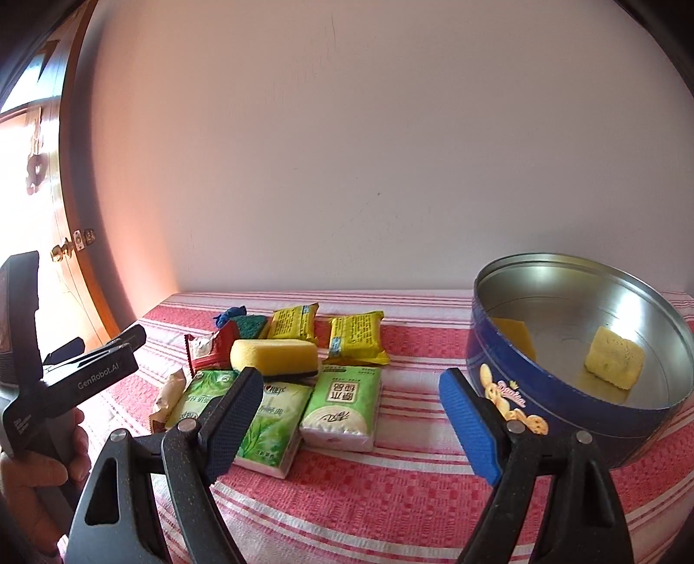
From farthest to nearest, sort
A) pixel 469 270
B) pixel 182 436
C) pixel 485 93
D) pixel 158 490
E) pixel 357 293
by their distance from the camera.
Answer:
pixel 357 293 → pixel 469 270 → pixel 485 93 → pixel 158 490 → pixel 182 436

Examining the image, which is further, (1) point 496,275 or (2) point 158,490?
(1) point 496,275

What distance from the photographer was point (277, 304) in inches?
15.28

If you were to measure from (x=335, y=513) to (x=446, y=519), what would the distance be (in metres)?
0.07

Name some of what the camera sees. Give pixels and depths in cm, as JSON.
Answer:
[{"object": "yellow sponge", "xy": [274, 356], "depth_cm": 19.5}, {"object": "tissue packs", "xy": [340, 405], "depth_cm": 17.2}]

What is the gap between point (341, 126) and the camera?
0.958 feet

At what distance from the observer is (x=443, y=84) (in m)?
0.23

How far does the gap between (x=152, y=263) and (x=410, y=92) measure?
0.64 m

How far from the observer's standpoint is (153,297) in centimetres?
57.7

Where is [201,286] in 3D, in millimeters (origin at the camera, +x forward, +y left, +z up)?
(498, 307, 28)

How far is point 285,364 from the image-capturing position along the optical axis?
0.20m

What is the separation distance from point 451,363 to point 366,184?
0.24 metres

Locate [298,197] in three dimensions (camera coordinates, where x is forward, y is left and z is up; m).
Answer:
(0.355, 0.071, 0.144)

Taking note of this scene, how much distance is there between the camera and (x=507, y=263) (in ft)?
0.81

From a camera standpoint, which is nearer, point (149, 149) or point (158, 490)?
point (158, 490)

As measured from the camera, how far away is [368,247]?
14.32 inches

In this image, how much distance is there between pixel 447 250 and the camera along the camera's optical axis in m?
0.33

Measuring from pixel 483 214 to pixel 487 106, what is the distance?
0.14 m
